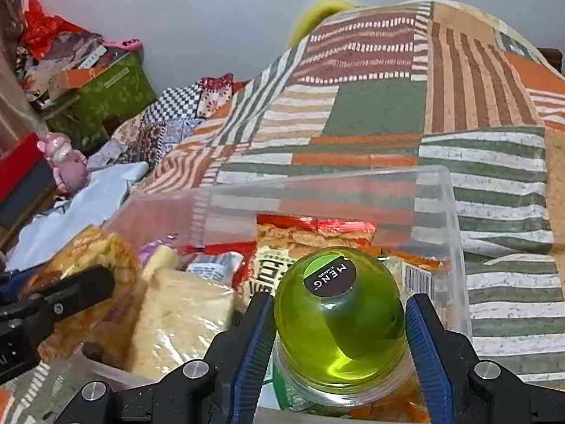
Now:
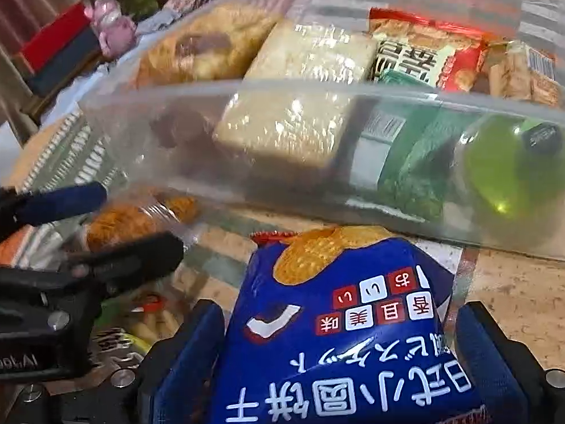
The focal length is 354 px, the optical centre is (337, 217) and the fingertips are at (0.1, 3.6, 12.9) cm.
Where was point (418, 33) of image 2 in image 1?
[297, 242]
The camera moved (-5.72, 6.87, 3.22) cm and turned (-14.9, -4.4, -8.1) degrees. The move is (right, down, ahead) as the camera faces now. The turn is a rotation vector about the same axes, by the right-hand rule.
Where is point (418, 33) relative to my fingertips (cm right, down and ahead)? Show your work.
Same point in image 1: (297, 242)
Lens distortion: too large to triangulate
Estimated depth ≈ 19.4 cm
Right of the camera ≈ 5.0 cm
Down from the camera ≈ -11.4 cm
From the fingertips = (right, down, depth) − fingertips = (5.0, -11.4, 19.4) − (0.1, 3.6, 12.9) = (4.9, -15.0, 6.5) cm
If I closed now, would that point be between the fingertips? no
